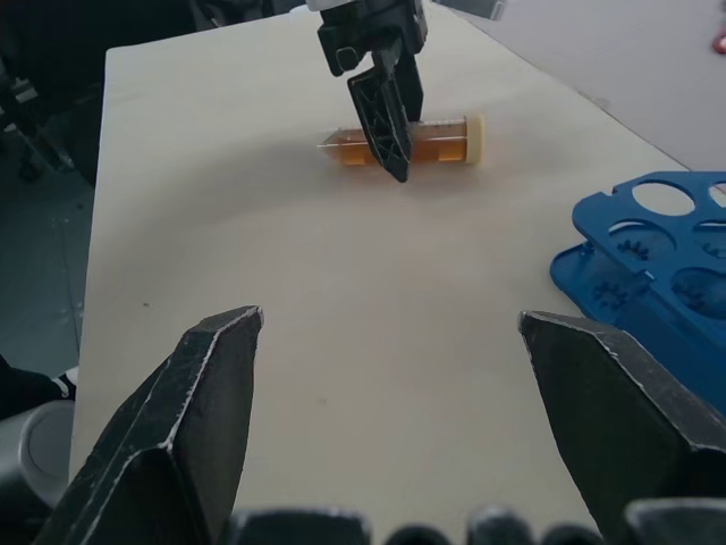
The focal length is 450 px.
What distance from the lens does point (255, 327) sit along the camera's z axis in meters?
0.10

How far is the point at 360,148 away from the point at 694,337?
222 mm

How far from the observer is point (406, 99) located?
0.31m

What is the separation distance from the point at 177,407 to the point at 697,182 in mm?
265

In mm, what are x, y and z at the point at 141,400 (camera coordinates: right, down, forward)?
(-30, 18, 62)

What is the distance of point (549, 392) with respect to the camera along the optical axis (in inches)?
3.53

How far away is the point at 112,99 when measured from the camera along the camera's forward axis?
1.511 feet

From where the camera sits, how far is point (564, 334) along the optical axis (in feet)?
0.27

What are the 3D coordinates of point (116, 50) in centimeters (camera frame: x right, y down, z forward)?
(-30.3, -27.8, 55.5)

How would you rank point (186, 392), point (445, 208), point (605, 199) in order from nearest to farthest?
point (186, 392) < point (605, 199) < point (445, 208)

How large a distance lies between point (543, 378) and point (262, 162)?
30.3 cm

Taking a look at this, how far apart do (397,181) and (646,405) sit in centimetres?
27.4

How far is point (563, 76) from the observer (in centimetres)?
40.2

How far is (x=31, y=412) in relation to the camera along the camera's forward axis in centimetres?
37.8

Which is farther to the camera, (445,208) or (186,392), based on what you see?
(445,208)

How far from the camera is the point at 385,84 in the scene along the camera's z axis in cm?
26.2

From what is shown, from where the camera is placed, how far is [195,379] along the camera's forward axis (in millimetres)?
65

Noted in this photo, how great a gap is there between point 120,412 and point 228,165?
0.32 metres

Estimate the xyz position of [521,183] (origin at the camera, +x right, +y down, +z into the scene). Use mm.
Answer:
(114, -62, 312)

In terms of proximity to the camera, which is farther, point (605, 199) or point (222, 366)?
point (605, 199)

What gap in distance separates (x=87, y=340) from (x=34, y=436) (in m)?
0.18

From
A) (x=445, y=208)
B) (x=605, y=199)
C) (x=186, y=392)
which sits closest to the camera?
(x=186, y=392)
